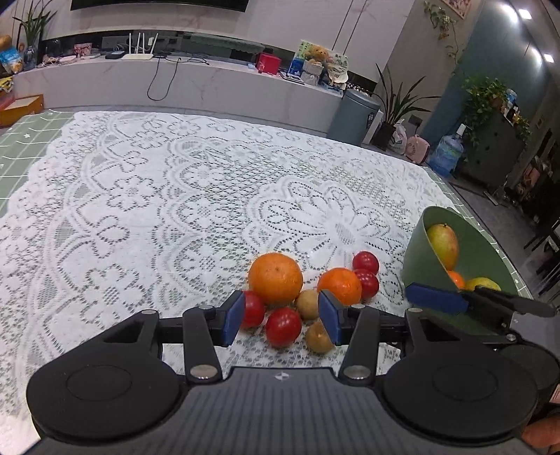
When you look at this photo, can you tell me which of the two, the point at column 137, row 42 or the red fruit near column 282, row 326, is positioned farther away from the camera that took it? the point at column 137, row 42
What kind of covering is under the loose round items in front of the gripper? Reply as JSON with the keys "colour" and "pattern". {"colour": "white and grey", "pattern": "floral swirls"}
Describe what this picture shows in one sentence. A black gripper reaches over a patterned white cloth with a small group of orange, red and brownish round fruits or vegetables on it, beside a green bowl holding more.
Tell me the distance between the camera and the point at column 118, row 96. 1242 mm
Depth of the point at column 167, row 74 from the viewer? 1254 mm
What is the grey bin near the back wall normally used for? Holding rubbish
